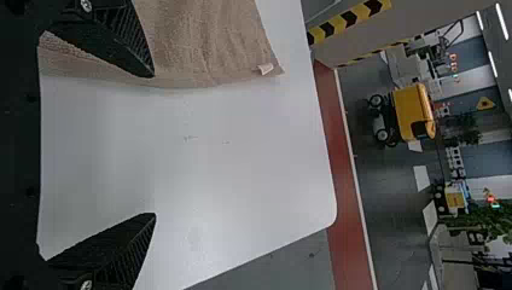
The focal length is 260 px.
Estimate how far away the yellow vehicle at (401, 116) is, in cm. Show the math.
Real span ≈ 71.5 cm
Endpoints: (395, 91), (408, 141)
Apparent span = √((408 − 395)² + (141 − 91)²) = 52 px
Depth = focal length × real span / apparent span = 260 × 71.5 / 52 = 357.5 cm
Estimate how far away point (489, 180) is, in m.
11.551
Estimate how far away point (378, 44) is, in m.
2.516
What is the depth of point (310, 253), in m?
1.877
